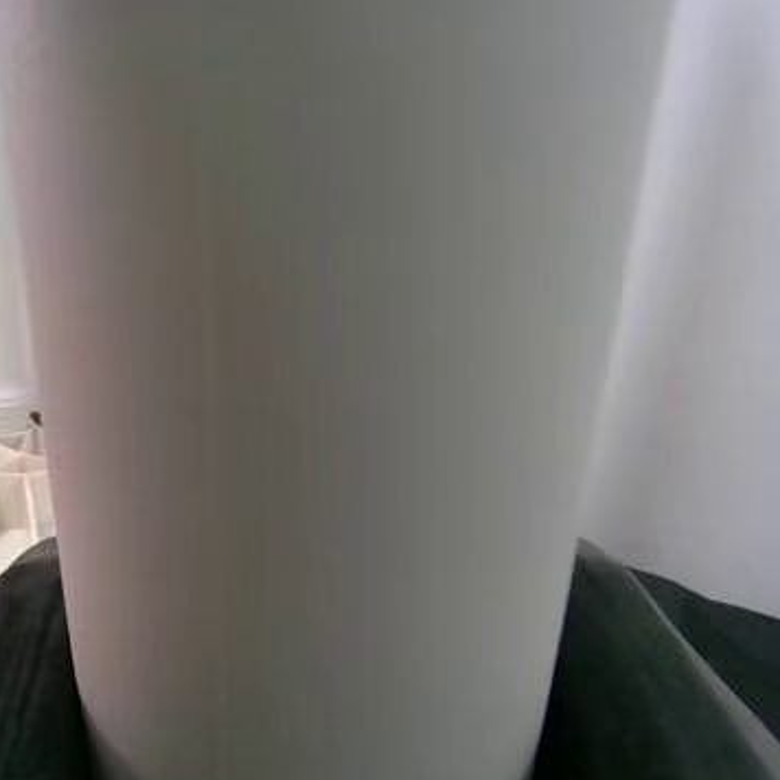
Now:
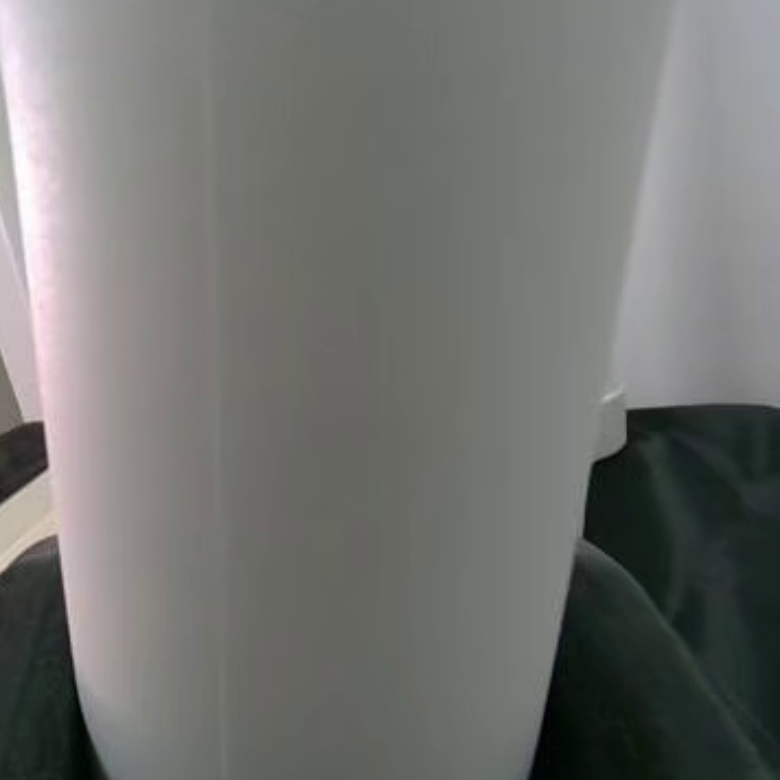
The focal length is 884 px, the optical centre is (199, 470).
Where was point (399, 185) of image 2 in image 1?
out of view
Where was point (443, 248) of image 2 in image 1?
out of view
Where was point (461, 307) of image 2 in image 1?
out of view
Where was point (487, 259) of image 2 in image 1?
out of view
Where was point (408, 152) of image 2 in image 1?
out of view
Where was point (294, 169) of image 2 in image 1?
out of view
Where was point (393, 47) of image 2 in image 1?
out of view
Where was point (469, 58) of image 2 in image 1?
out of view
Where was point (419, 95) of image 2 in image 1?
out of view
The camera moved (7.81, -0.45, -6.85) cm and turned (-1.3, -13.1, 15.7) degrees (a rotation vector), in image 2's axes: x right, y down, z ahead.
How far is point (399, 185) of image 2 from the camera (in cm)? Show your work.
Match in image 1: out of view, so can't triangulate
Estimated depth ≈ 5.3 cm
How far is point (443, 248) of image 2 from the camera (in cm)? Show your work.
Match in image 1: out of view, so can't triangulate
Estimated depth ≈ 5.4 cm
